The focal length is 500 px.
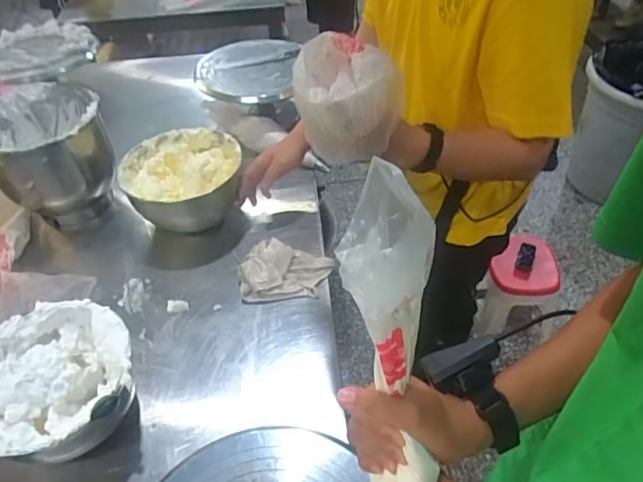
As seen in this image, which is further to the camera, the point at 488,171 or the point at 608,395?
the point at 488,171

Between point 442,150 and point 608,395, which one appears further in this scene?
point 442,150

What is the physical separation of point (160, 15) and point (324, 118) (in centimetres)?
136.3

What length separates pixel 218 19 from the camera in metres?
1.79

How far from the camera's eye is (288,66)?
114.6cm

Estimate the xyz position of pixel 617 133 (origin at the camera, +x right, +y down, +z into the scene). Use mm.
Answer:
(1182, -427, 1921)

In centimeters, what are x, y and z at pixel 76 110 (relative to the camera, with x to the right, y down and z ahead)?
(-47.7, -25.4, 99.8)

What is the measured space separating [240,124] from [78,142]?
0.36 meters

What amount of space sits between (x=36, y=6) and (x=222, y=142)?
70.07 inches

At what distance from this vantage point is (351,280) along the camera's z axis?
0.33 m

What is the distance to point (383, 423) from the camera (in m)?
0.39

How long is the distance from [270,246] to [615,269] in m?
1.52

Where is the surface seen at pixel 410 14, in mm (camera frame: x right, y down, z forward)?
(152, -387, 843)

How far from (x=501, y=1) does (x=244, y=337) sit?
0.61 metres

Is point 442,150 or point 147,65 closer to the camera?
point 442,150

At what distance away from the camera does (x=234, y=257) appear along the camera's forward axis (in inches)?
35.88

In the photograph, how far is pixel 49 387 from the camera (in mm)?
641

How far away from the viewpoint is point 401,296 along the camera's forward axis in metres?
0.34

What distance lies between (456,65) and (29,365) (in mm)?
711

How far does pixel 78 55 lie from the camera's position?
3.838 feet

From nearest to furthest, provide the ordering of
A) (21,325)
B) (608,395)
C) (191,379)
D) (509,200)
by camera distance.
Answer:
(608,395) → (21,325) → (191,379) → (509,200)

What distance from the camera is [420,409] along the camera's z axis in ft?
1.27

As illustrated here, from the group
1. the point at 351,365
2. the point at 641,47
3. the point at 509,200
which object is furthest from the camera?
the point at 641,47
